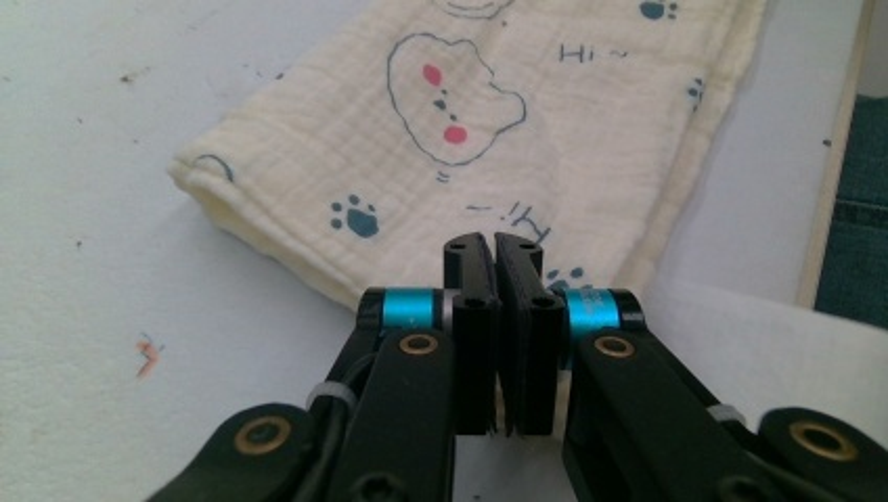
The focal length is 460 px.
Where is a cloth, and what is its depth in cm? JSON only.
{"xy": [503, 116], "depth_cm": 16.7}
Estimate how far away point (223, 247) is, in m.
0.14
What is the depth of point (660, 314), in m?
0.12
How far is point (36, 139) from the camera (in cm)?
18.0
